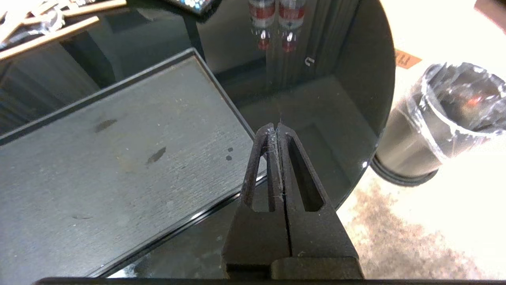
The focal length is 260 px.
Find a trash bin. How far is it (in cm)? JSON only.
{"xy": [425, 139], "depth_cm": 55.9}
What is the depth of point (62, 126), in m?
0.379
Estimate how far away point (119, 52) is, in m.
0.448
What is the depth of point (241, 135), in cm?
36.5
